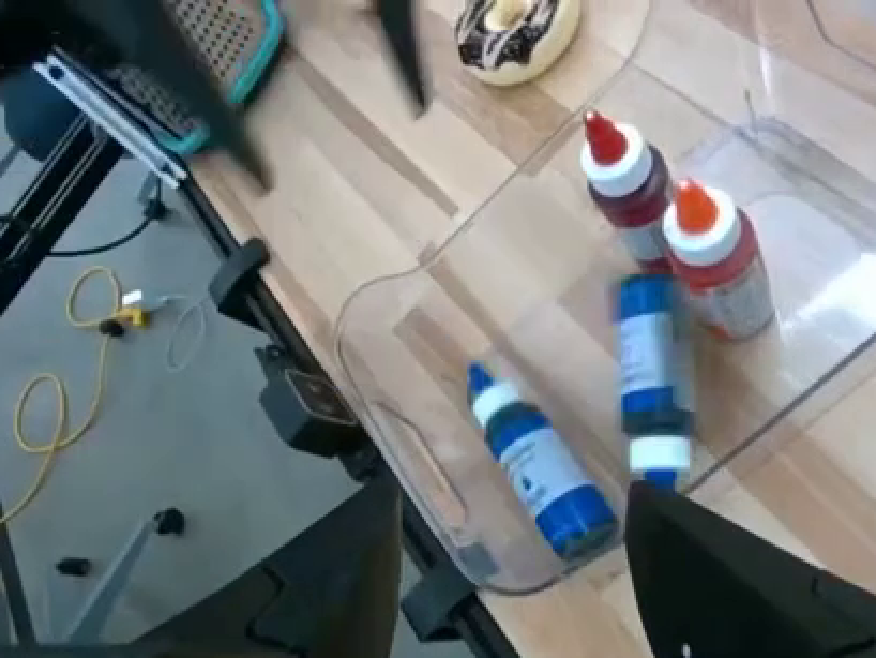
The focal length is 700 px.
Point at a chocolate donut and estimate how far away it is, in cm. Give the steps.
Pixel: (515, 33)
Edges: (459, 42), (568, 42)
Size in the image = 568 − 459 = 109 px
Physical size ≈ 7.2 cm
Distance from the camera = focal length × physical size / size in the image = 700 × 7.2 / 109 = 46.2 cm
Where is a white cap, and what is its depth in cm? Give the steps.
Pixel: (617, 178)
Edges: (590, 179), (646, 143)
Size in the image = √((646 − 590)² + (179 − 143)²) = 67 px
Physical size ≈ 2.6 cm
Distance from the camera = focal length × physical size / size in the image = 700 × 2.6 / 67 = 27.2 cm
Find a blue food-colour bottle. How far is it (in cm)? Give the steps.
Pixel: (557, 491)
Edges: (507, 474), (561, 438)
Size in the image = √((561 − 507)² + (474 − 438)²) = 65 px
Physical size ≈ 3.3 cm
Distance from the camera = focal length × physical size / size in the image = 700 × 3.3 / 65 = 35.5 cm
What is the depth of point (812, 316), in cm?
33.3
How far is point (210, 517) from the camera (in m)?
1.69
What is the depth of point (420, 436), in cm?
42.9
